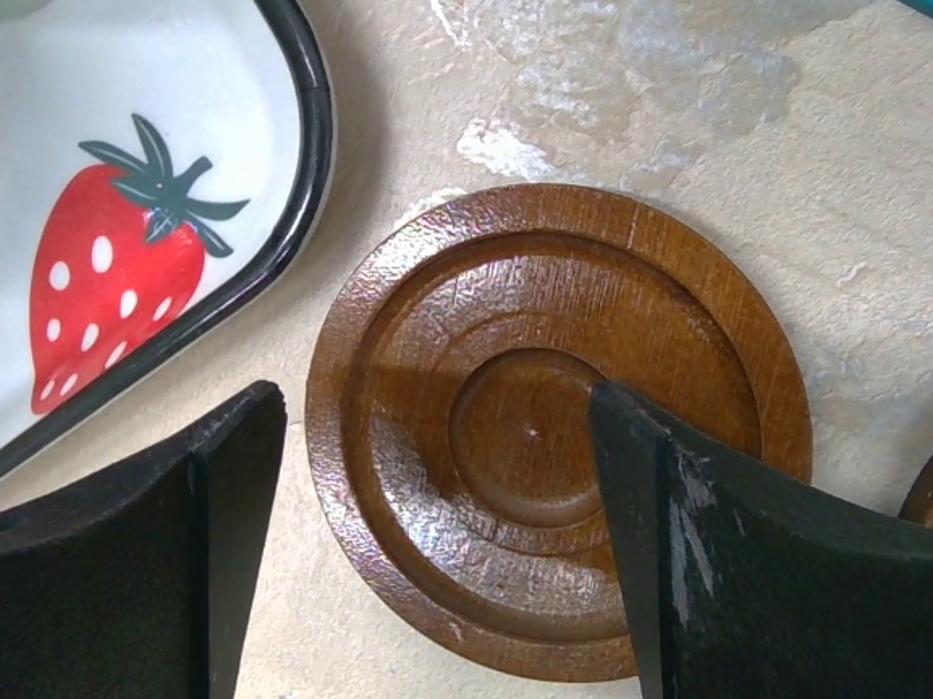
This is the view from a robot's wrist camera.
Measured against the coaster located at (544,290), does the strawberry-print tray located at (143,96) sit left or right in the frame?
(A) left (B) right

(A) left

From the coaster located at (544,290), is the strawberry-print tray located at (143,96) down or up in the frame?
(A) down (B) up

(B) up

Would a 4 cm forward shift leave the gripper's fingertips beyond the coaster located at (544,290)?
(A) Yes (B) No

(A) Yes

